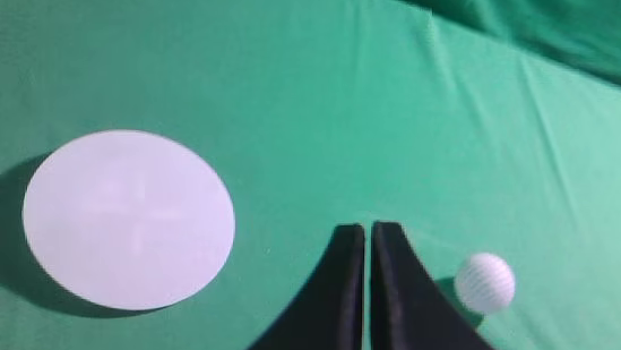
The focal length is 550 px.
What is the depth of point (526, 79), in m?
0.685
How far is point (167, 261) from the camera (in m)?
0.322
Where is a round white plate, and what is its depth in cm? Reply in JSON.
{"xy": [129, 223], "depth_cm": 32.5}
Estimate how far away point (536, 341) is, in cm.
39.6
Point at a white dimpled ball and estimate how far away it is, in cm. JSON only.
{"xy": [486, 279], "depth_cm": 36.7}
